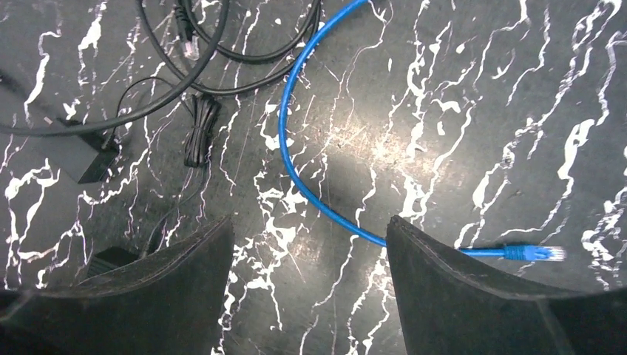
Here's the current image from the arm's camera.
Comparing how far the marbled table located at <444, 111> and the point at <432, 279> are from the camera, the nearer is the point at <432, 279>.
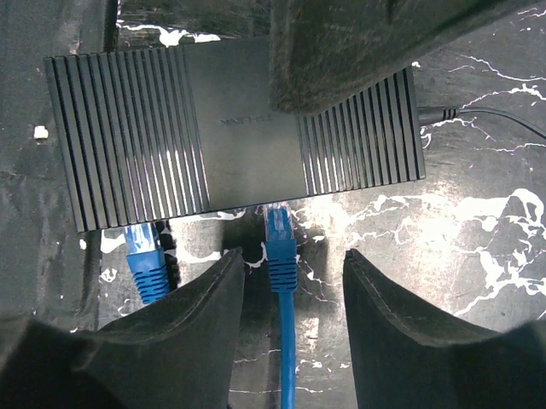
Comparing how far the switch located at <235, 128> and the thin black power lead located at <532, 129> are from the camera, the nearer is the switch.
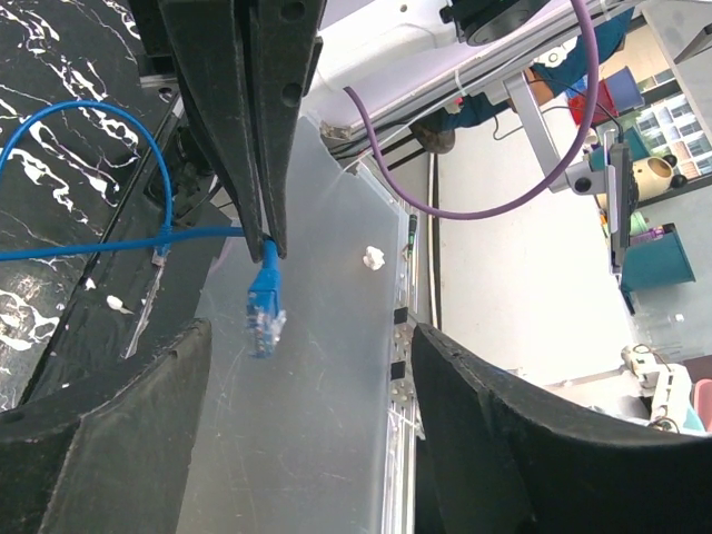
Comparing how far the point at <567, 304> and the point at <108, 194> are from the camera, the nearer is the point at <108, 194>.
